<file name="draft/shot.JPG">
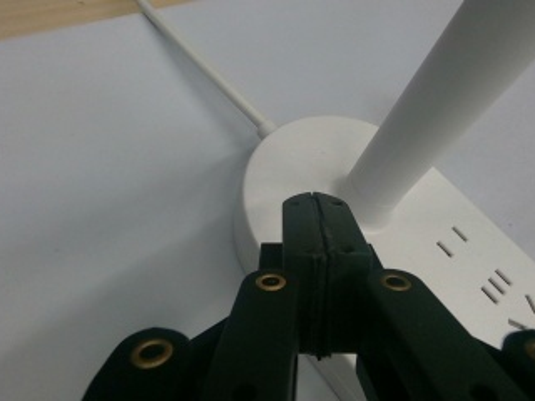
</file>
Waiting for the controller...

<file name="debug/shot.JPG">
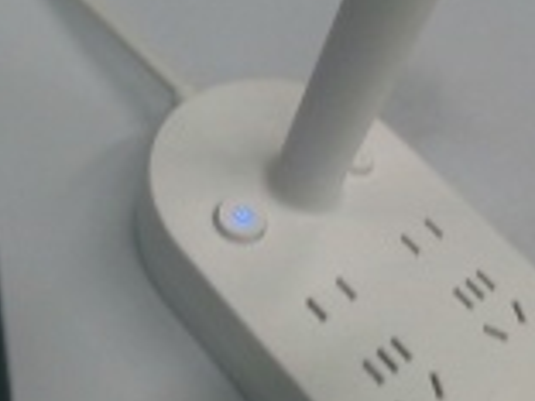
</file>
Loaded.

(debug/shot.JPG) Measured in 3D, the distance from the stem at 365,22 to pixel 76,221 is 4.7 inches.
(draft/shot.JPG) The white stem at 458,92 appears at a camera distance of 3.6 inches.
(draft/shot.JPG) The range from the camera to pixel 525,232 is 8.0 inches.
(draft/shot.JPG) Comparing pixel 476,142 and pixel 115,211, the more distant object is pixel 476,142.
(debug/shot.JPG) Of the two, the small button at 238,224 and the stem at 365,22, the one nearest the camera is the stem.
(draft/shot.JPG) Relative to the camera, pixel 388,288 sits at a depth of 2.7 inches.
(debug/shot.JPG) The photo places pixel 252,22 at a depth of 13.3 inches.
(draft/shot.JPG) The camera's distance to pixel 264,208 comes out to 5.6 inches.
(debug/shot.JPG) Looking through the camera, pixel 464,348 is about 8.7 inches away.
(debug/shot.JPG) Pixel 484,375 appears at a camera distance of 8.5 inches.
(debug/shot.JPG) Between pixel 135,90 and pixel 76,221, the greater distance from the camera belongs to pixel 135,90.
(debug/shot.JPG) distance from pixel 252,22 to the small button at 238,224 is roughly 5.7 inches
